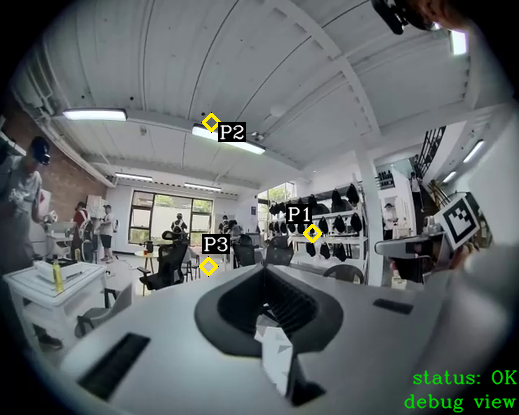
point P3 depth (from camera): 3.3 m.
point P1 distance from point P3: 3.1 m.
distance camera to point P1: 2.0 m.
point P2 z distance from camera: 1.7 m.
